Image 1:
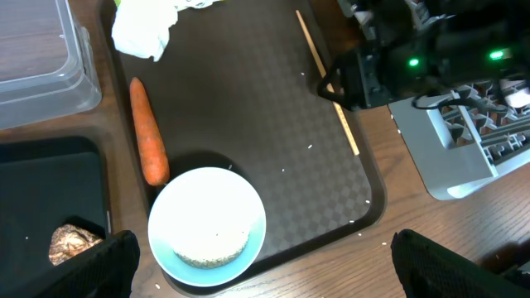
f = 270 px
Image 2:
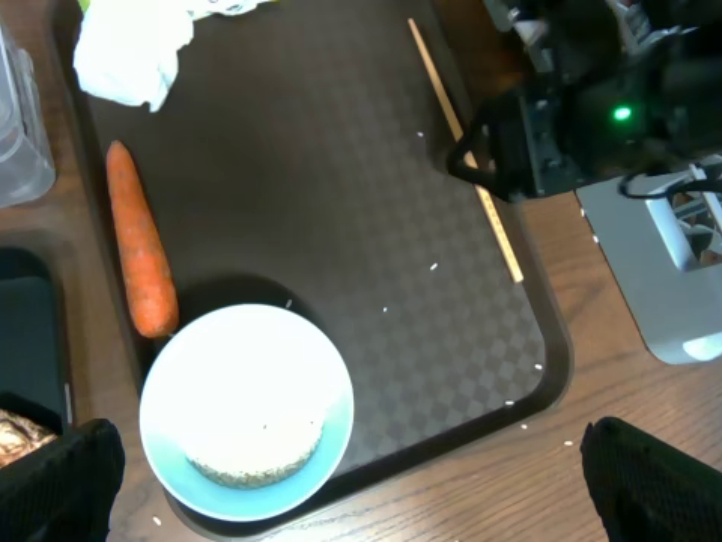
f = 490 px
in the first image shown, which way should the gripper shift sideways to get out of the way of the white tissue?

right

